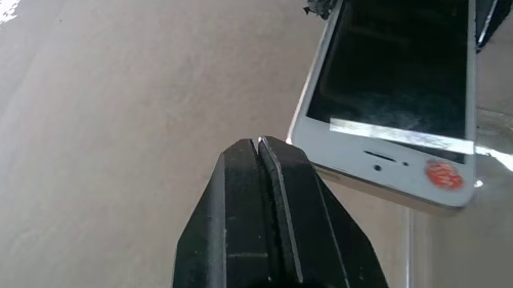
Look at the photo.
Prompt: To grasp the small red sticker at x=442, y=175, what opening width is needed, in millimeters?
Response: 11 millimetres

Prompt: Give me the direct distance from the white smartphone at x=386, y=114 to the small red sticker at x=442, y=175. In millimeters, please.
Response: 27 millimetres

